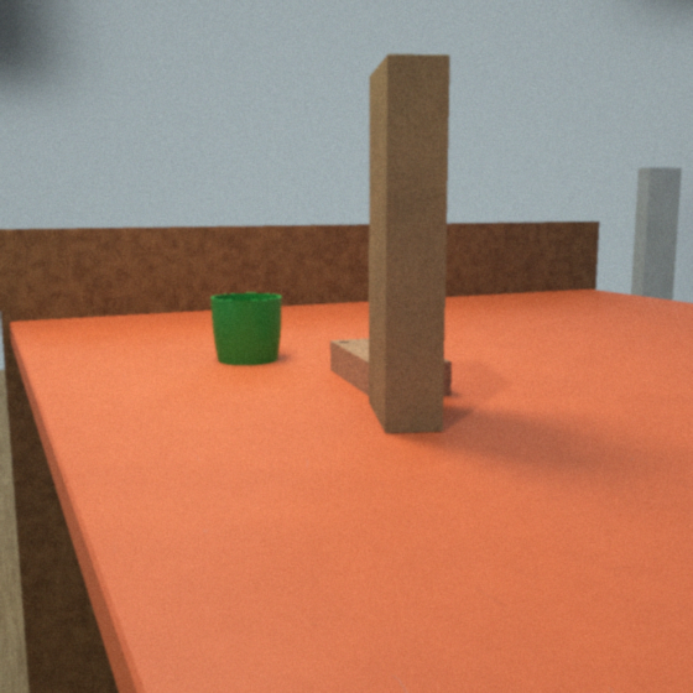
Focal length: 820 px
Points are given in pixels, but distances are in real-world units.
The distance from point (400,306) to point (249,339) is 28 centimetres.
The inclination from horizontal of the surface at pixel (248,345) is 83°.
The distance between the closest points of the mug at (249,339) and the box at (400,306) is 18 centimetres.
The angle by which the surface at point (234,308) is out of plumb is 0°.
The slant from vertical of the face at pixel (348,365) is 0°.
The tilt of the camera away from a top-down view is 80°.
